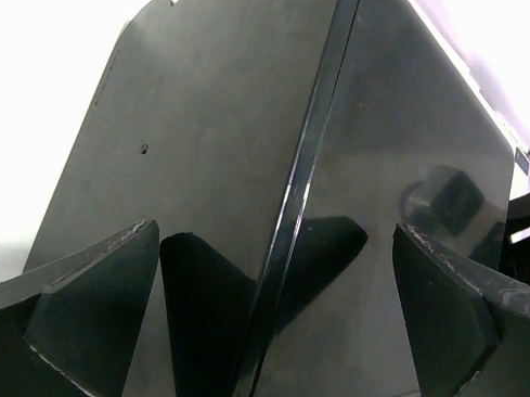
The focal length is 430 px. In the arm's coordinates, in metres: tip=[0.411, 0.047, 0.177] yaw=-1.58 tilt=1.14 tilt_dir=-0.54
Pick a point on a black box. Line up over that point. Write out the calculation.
Black box: pixel (222, 192)
Going straight down, the gripper lands at: (273, 232)
Error right in the image ≈ -0.024 m
Error up in the image ≈ 0.014 m
Image right, in the arm's axes = (cos(yaw), sin(yaw)) = (cos(-1.58), sin(-1.58)) = (-0.009, -1.000)
Image up, in the arm's axes = (-sin(yaw), cos(yaw)) = (1.000, -0.009)
Move = error right × image right + error up × image up = -0.024 × (-0.009, -1.000) + 0.014 × (1.000, -0.009) = (0.014, 0.024) m
New position = tip + move = (0.411, 0.047) + (0.014, 0.024) = (0.425, 0.071) m
Length of the move = √(0.014² + 0.024²) = 0.028 m
Lined up already (within 0.02 m)? 0.028 ≥ 0.02, so no
